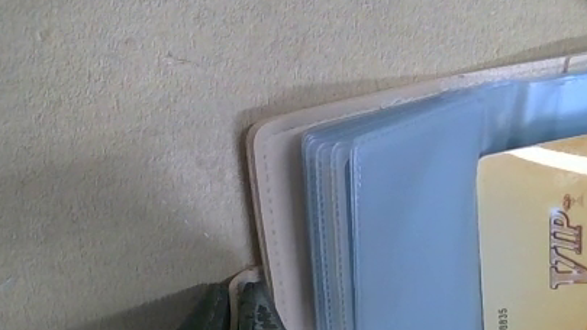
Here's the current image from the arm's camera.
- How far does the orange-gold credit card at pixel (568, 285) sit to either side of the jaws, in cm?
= right by 10.3
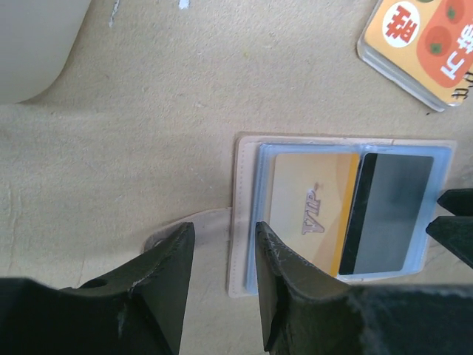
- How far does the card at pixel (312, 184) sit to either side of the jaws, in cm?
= right by 5.2
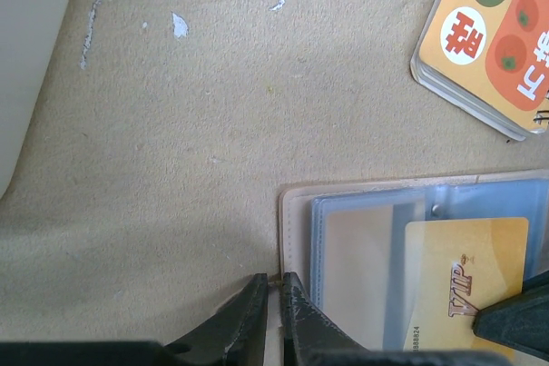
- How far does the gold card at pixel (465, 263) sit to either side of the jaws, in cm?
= right by 8.8
